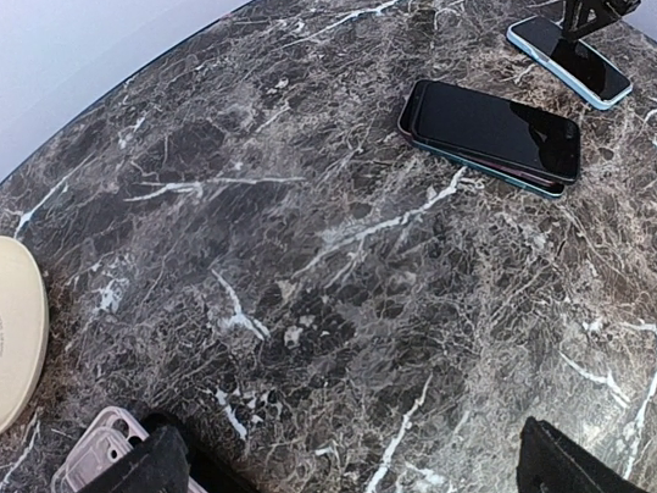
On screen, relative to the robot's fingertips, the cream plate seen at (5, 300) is higher.
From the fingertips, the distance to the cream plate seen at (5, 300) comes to 381mm.
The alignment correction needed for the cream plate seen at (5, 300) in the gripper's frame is 321mm left and 93mm down.
